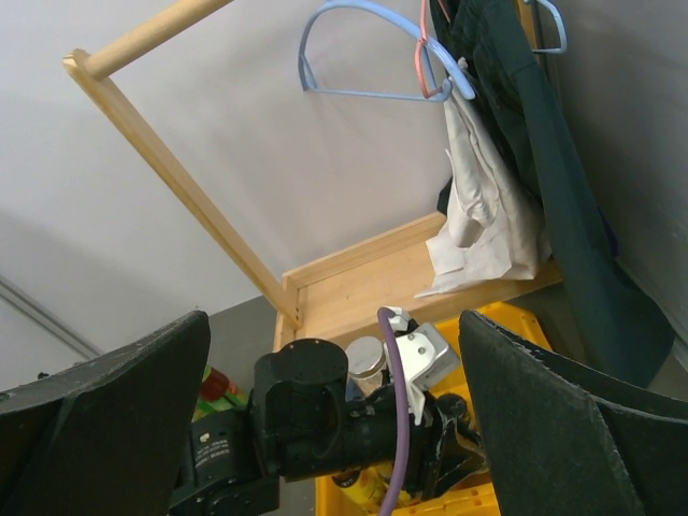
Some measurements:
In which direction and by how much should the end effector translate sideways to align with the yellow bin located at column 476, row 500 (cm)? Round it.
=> right 15
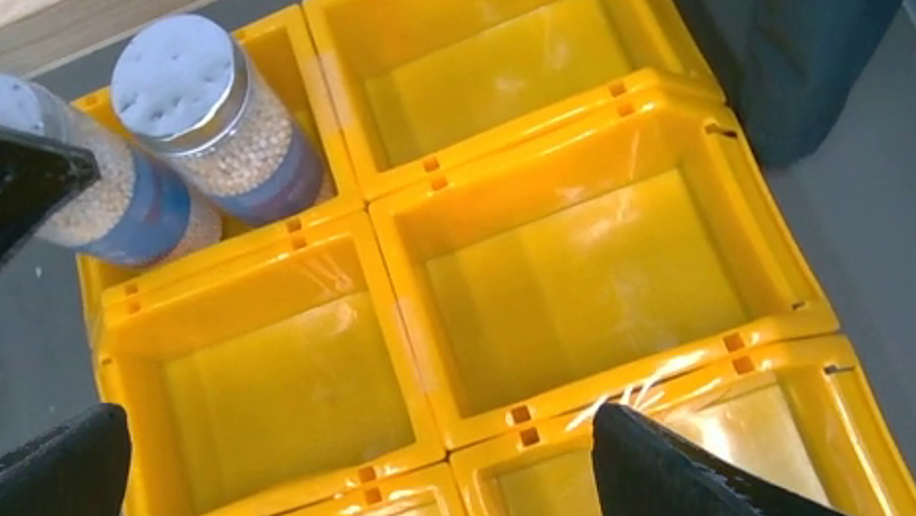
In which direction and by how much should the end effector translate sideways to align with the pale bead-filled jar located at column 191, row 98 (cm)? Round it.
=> left 7
